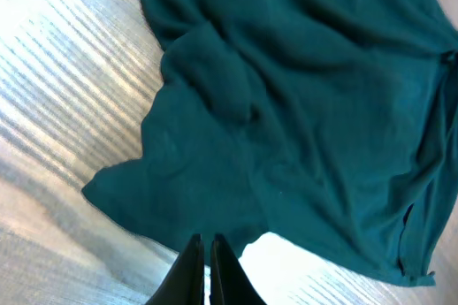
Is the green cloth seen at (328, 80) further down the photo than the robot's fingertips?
No.
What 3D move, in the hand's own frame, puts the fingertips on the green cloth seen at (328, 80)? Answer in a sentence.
The move is 5.0 in right, 0.0 in up and 9.4 in forward.
